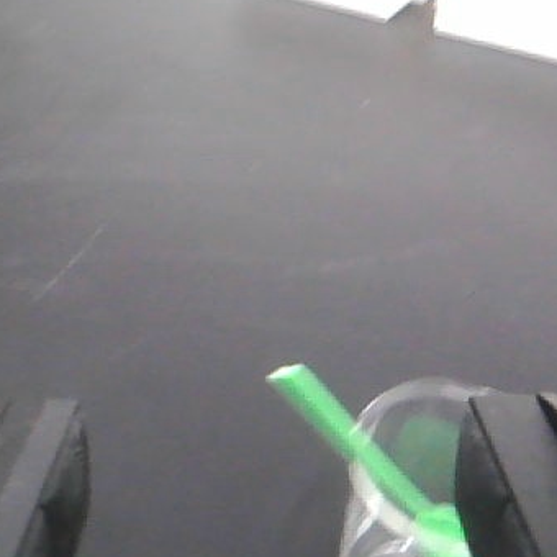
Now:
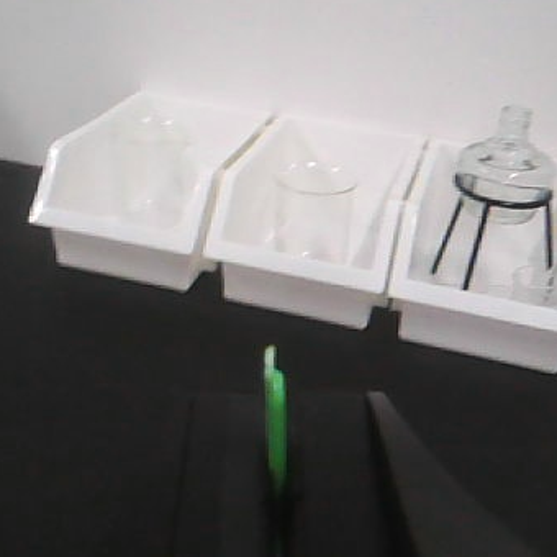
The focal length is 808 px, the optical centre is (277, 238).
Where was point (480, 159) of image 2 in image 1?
out of view
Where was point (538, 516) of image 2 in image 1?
out of view
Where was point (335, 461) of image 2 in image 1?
on the gripper
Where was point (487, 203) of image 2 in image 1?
out of view
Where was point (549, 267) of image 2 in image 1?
out of view
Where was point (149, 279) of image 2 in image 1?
[343, 5]
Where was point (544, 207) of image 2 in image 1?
out of view
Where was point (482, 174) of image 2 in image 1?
out of view
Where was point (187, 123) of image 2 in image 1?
out of view
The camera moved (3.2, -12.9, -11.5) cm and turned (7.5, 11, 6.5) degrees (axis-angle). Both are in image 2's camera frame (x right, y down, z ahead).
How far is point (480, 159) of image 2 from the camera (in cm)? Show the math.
Same point in image 1: out of view, so can't triangulate
Depth by eye ~ 66.1 cm
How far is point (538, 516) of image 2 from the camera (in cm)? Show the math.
Same point in image 1: out of view, so can't triangulate
Depth by eye ~ 51.7 cm
